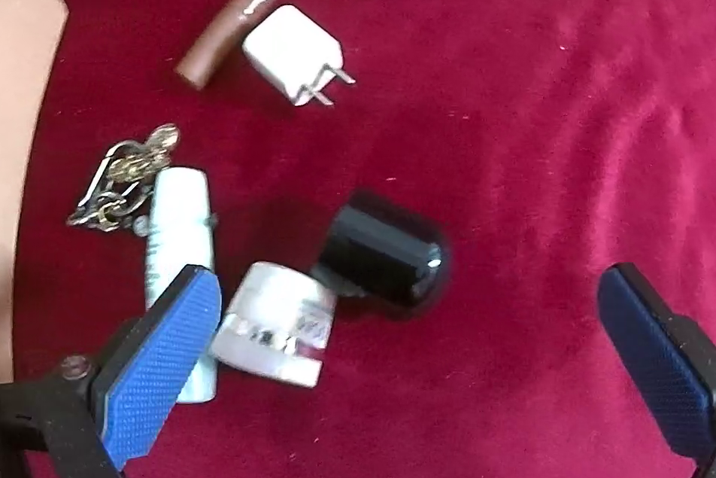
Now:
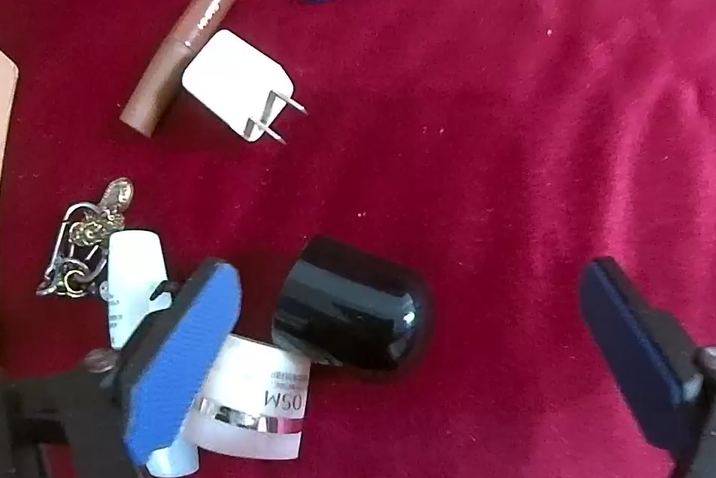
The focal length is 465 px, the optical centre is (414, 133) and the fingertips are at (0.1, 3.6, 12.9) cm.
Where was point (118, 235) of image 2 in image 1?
[167, 171]
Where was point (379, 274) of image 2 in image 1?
[413, 223]
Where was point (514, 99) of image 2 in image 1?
[529, 99]
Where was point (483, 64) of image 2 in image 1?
[507, 66]
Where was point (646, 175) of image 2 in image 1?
[633, 177]
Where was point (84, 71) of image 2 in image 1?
[137, 23]
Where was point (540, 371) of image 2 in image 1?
[534, 331]
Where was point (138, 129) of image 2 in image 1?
[192, 81]
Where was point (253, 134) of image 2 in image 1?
[301, 98]
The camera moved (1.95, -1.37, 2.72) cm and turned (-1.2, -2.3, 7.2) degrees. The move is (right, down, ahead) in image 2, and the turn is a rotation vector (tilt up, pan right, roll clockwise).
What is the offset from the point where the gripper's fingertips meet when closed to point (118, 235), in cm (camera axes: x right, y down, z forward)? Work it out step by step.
In image 1: (167, 171)
Lens distortion: too large to triangulate
Estimated depth: about 13.7 cm
Right of the camera: about -10.4 cm
Down from the camera: about 3.6 cm
From the fingertips = (right, down, depth) - fingertips = (-10.4, 3.6, 13.7) - (0.1, 3.6, 12.9) = (-10.5, 0.0, 0.8) cm
Between the fingers? no
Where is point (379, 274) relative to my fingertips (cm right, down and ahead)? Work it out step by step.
In image 1: (413, 223)
Lens distortion: small
With the camera's turn undone = (413, 223) rotated by (1.2, 2.3, -7.2) degrees = (442, 211)
Parallax in x = 442 - 379 = 63 px
Pixels from centre = 442 - 414 = 28 px
Depth = (focal length * move right - pixels from centre * move ahead) / parallax = (465 * 1.95 - 28 * 2.72) / 63 = (906.75 - 76.16) / 63 = 830.59 / 63 = 13.2 cm
Right of the camera = (x - centre x) * depth / focal length = (379 - 414) * 13.2 / 465 = -1.0 cm
Down from the camera = (y - centre y) * depth / focal length = (274 - 133) * 13.2 / 465 = 4.0 cm
From the fingertips = (right, down, depth) - fingertips = (-1.0, 4.0, 13.2) - (0.1, 3.6, 12.9) = (-1.1, 0.4, 0.3) cm
Between the fingers? yes
